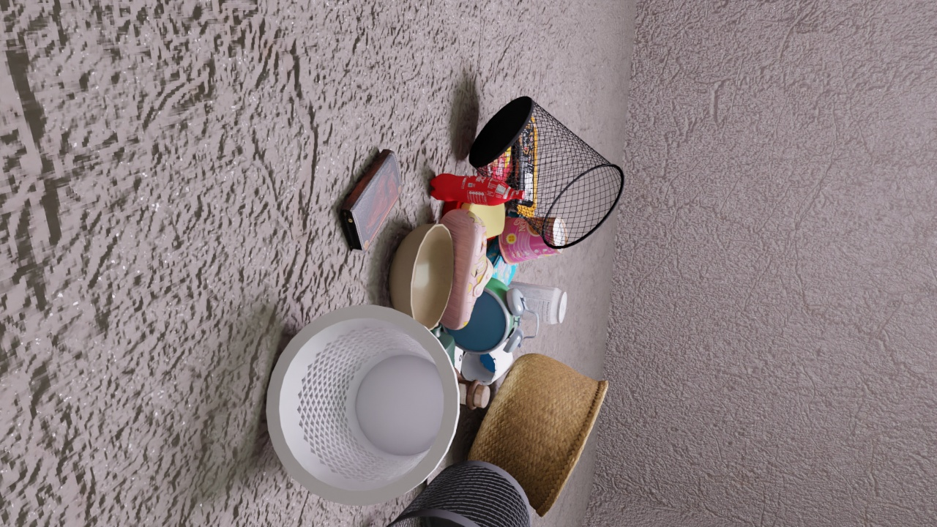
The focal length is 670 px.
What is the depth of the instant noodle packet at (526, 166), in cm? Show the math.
Opposite edges: (532, 115), (531, 215)
True span across the line of sight ≈ 20.8 cm
Apparent span = √((532 - 531)² + (215 - 115)²) = 100 px
Depth = focal length · true span / apparent span = 670 · 20.8 / 100 = 139.4 cm
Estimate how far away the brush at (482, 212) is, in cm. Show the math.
Opposite edges: (442, 213), (505, 215)
True span across the line of sight ≈ 10.5 cm
Apparent span = √((505 - 442)² + (215 - 213)²) = 63 px
Depth = focal length · true span / apparent span = 670 · 10.5 / 63 = 111.7 cm
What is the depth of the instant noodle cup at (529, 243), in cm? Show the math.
Opposite edges: (499, 249), (561, 249)
True span across the line of sight ≈ 11.8 cm
Apparent span = 561 - 499 = 62 px
Depth = focal length · true span / apparent span = 670 · 11.8 / 62 = 127.5 cm
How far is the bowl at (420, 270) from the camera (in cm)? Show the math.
Opposite edges: (441, 224), (426, 327)
True span across the line of sight ≈ 14.6 cm
Apparent span = √((441 - 426)² + (327 - 224)²) = 104 px
Depth = focal length · true span / apparent span = 670 · 14.6 / 104 = 94.1 cm
